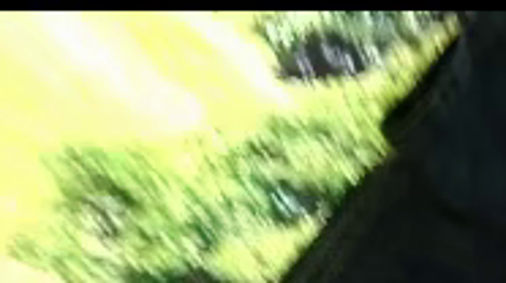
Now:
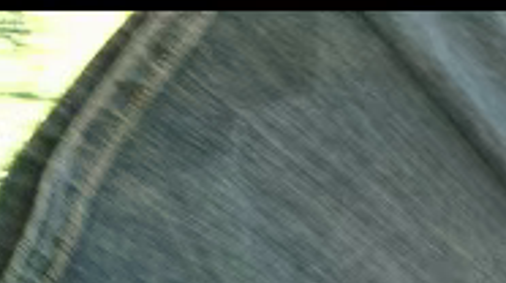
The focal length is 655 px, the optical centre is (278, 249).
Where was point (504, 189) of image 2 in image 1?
out of view
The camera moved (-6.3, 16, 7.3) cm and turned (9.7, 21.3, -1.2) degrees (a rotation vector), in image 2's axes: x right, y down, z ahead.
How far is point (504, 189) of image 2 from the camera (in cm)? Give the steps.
Match in image 1: out of view, so can't triangulate
Estimated depth ≈ 38.3 cm
